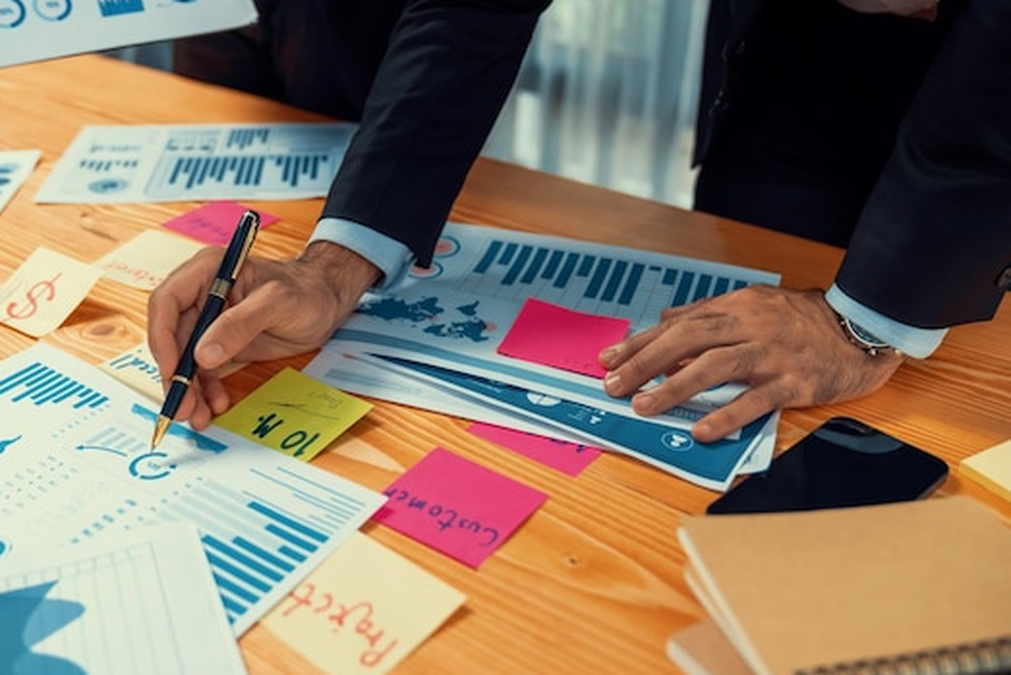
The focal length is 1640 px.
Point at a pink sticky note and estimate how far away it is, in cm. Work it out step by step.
Position in the image: (457, 505)
Edge pixels: (389, 499), (540, 505)
Size in pixels = √((540 − 389)² + (505 − 499)²) = 151 px
Actual size ≈ 7.8 cm
Depth = focal length × actual size / size in pixels = 1640 × 7.8 / 151 = 84.7 cm
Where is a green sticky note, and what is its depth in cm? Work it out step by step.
Position in the image: (294, 414)
Edge pixels: (215, 420), (372, 407)
Size in pixels = √((372 − 215)² + (420 − 407)²) = 158 px
Actual size ≈ 8.7 cm
Depth = focal length × actual size / size in pixels = 1640 × 8.7 / 158 = 90.3 cm
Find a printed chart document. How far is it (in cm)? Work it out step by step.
Position in the image: (540, 395)
Edge pixels: (362, 302), (772, 414)
Size in pixels = √((772 − 362)² + (414 − 302)²) = 425 px
Actual size ≈ 25.7 cm
Depth = focal length × actual size / size in pixels = 1640 × 25.7 / 425 = 99.2 cm
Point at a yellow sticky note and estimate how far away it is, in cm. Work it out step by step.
Position in the image: (362, 612)
Edge pixels: (273, 633), (455, 588)
Size in pixels = √((455 − 273)² + (633 − 588)²) = 187 px
Actual size ≈ 8.9 cm
Depth = focal length × actual size / size in pixels = 1640 × 8.9 / 187 = 78.1 cm
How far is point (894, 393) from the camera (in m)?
0.94
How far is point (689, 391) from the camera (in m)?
0.90
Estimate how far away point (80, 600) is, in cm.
77.0
